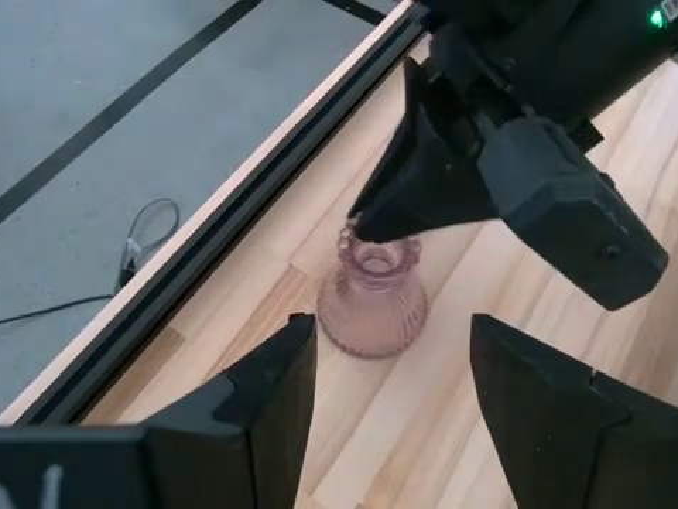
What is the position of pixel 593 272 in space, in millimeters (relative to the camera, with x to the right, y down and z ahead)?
(63, 4, 110)

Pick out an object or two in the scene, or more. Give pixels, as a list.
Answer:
- pink glass candle stick holder (373,300)

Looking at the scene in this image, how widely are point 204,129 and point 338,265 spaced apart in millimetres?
1285

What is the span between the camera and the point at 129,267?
1252 millimetres

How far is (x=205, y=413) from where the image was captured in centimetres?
6.2

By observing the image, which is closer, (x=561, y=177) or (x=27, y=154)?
(x=561, y=177)

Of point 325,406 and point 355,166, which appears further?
point 355,166

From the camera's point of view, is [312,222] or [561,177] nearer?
[561,177]

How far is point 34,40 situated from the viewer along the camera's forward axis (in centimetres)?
164.6

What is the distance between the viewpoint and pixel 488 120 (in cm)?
14.7

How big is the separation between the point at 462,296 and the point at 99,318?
0.224 metres

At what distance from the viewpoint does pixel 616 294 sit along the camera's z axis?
116mm

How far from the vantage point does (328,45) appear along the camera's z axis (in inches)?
62.99

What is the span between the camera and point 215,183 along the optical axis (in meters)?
1.360

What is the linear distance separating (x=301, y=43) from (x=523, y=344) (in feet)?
5.596

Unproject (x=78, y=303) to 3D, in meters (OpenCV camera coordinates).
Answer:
(-0.681, 0.128, 1.213)

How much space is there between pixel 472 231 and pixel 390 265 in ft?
0.358

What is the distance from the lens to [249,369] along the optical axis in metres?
0.076
